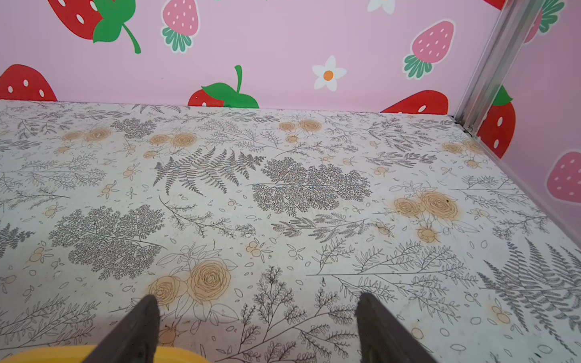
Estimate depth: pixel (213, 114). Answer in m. 0.480
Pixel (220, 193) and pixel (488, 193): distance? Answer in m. 0.340
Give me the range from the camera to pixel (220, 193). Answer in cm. 33.5
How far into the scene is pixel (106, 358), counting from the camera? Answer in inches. 2.6
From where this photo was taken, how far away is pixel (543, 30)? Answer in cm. 43.0
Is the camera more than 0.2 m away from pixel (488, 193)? yes
